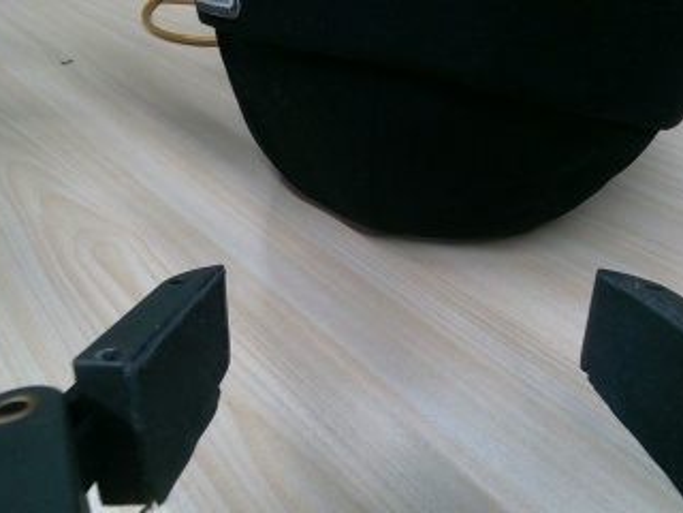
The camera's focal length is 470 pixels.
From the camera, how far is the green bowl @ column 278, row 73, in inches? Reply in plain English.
This image doesn't seem to have a green bowl in it.
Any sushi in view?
No
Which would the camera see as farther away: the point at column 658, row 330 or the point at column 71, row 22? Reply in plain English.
The point at column 71, row 22 is farther.
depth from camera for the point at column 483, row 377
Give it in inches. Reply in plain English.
Maybe 5.9 inches.
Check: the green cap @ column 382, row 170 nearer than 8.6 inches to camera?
There isn't a green cap in this view.
